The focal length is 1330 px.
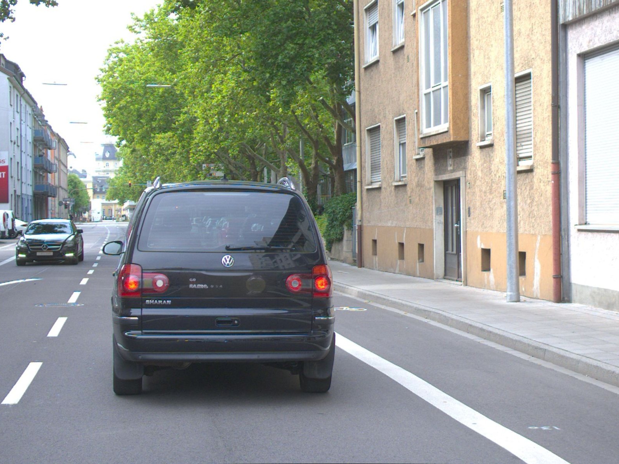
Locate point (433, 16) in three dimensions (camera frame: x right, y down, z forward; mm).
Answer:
(2403, -4157, 25710)

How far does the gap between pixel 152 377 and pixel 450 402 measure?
2.38 metres

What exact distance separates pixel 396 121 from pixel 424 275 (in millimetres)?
4486

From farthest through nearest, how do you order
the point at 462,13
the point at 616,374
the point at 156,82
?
the point at 156,82, the point at 462,13, the point at 616,374

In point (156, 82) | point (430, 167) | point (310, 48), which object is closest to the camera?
point (430, 167)

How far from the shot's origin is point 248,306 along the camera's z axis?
9.53 metres

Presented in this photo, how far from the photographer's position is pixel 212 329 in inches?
376

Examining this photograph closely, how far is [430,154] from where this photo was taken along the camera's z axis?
27415mm

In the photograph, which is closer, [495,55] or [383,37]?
[495,55]

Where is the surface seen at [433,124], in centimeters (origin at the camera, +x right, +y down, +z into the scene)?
(242, -208, 2574)

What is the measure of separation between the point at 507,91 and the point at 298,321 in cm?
1291

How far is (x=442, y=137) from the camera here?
81.9 feet

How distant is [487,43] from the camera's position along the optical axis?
22880 millimetres

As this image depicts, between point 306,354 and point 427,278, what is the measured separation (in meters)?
17.2

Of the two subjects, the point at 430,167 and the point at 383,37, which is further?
the point at 383,37

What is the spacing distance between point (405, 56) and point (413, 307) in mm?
10726

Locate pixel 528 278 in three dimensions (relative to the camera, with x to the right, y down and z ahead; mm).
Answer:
(3151, 663, 19060)

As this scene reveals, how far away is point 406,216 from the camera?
2980 cm

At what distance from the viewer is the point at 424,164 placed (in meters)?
27.9

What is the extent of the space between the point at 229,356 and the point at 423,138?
19.0 metres

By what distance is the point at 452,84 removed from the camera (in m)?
24.4

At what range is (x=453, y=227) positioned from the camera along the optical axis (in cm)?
2576
